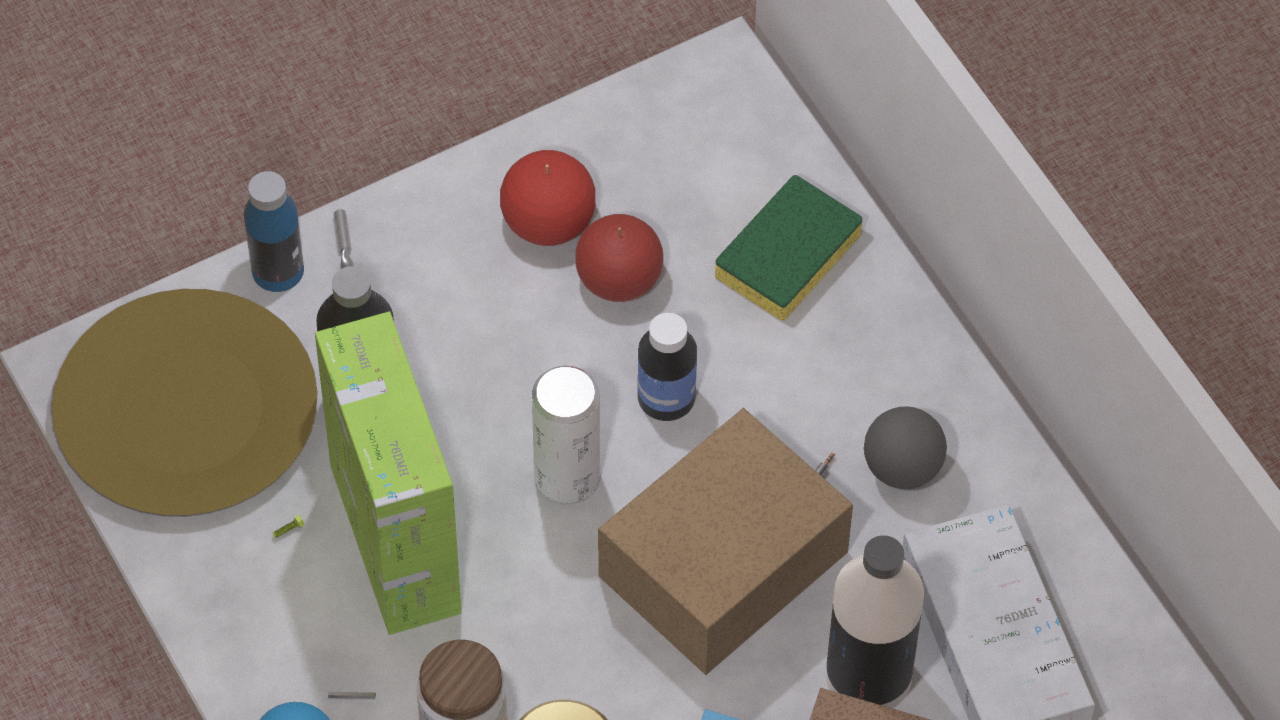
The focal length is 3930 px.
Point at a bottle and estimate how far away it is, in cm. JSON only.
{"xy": [667, 368], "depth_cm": 314.6}
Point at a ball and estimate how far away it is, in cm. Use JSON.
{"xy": [905, 447], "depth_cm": 312.7}
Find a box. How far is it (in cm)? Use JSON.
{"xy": [389, 472], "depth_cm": 294.6}
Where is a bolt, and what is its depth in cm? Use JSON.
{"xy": [289, 526], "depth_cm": 314.9}
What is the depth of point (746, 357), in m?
3.244
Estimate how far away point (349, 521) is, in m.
3.158
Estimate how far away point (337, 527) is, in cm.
315.7
